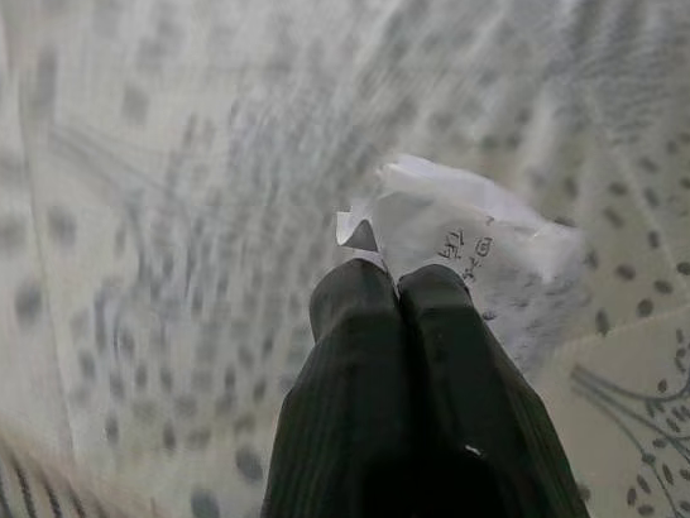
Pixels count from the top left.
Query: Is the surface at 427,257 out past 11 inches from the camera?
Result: No.
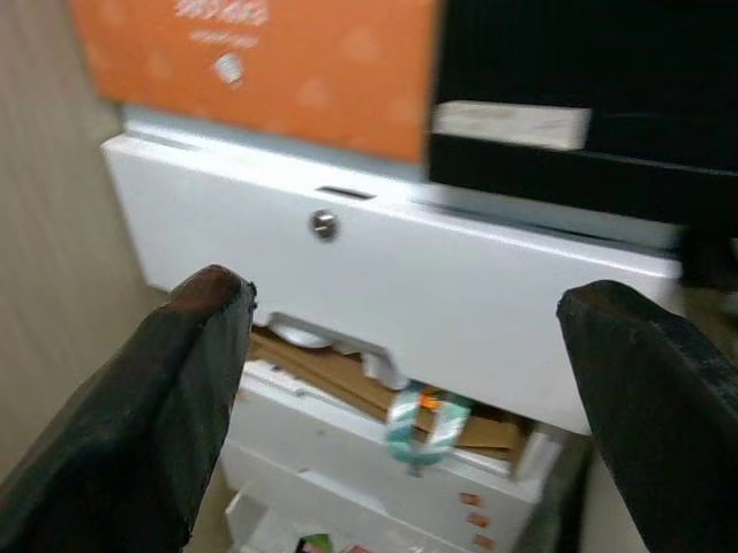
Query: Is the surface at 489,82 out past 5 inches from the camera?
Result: Yes.
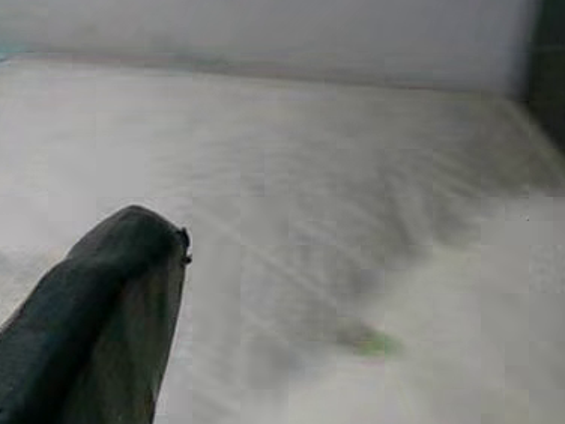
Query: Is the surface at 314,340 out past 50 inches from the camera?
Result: No.
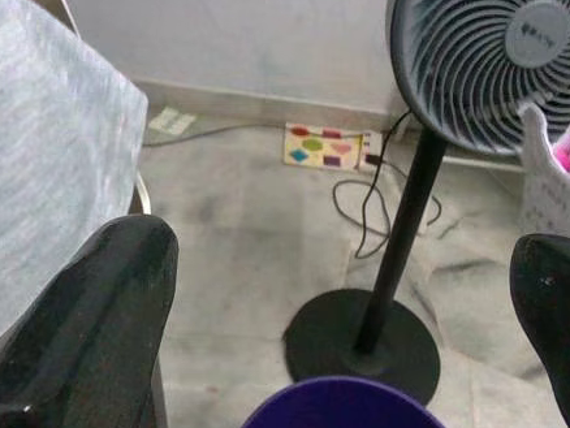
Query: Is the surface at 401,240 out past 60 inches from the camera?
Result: No.
